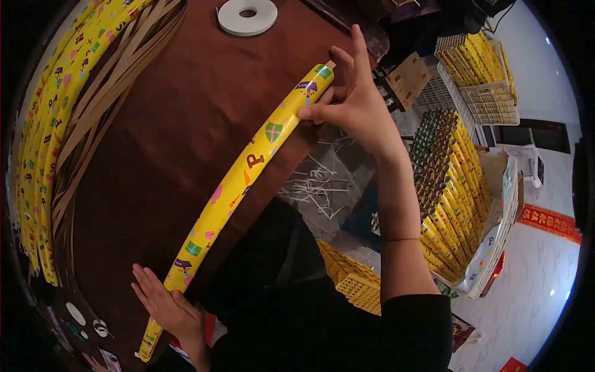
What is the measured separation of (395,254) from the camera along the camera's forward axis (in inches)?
10.93

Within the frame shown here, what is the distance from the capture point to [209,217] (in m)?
0.191

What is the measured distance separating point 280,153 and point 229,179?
0.069 meters

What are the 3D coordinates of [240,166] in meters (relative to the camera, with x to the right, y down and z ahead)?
(-0.059, -0.021, 0.193)

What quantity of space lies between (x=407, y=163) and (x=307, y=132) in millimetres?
132

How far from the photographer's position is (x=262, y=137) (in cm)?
19.5

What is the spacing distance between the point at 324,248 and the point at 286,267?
0.738 metres

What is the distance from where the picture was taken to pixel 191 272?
0.201 meters

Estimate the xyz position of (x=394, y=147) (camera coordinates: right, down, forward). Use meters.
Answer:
(0.105, -0.043, 0.185)

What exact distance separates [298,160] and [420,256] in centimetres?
25.2

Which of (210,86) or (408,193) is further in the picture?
(408,193)

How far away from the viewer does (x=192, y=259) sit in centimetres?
19.4

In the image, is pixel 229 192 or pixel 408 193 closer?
pixel 229 192

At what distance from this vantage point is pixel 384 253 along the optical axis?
30.5 centimetres

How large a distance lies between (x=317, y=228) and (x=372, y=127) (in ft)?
3.330

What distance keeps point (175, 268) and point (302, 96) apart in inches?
10.22

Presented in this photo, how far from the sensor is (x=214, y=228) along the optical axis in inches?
7.77

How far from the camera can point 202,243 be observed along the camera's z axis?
194 mm

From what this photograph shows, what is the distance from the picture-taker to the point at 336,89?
0.217 meters

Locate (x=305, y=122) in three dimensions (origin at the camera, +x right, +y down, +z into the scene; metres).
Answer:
(0.010, -0.078, 0.223)
